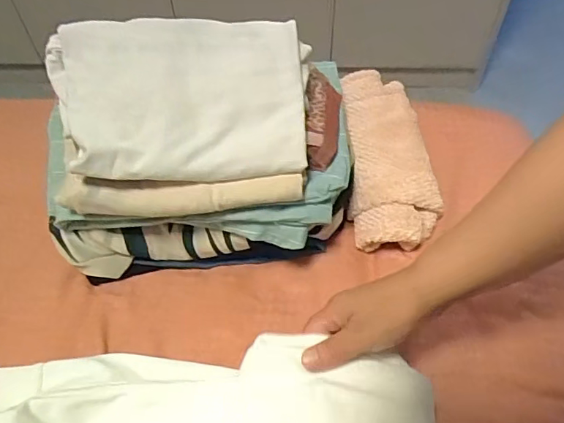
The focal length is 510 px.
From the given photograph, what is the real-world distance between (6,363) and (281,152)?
36.6cm

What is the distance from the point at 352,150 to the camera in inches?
24.14

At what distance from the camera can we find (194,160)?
47.3 centimetres

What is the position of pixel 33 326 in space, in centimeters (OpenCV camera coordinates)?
(-27.5, 12.8, 56.8)

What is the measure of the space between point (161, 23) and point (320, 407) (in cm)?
38.7

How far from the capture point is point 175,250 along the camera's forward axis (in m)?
0.573

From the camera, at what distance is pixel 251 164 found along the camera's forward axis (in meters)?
0.480

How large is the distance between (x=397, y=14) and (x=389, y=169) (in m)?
0.889

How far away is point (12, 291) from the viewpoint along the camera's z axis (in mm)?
594

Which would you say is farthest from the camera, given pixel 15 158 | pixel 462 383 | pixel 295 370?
pixel 15 158

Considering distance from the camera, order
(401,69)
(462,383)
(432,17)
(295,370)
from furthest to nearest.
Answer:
(401,69), (432,17), (462,383), (295,370)

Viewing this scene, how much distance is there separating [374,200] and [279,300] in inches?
6.18

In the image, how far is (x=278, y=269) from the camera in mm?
593

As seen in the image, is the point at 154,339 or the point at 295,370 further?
the point at 154,339

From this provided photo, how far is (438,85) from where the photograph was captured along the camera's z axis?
161.3 centimetres

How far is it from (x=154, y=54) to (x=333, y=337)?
1.021 feet

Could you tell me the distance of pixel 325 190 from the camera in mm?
508

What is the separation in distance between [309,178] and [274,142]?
0.185 feet

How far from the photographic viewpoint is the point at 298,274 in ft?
1.937

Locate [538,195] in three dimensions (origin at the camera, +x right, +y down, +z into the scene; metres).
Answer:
(0.169, -0.011, 0.336)

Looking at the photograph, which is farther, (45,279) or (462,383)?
(45,279)

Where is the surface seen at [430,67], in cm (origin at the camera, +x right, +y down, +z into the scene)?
(45.1, -43.8, 154.9)

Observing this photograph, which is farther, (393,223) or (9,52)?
(9,52)
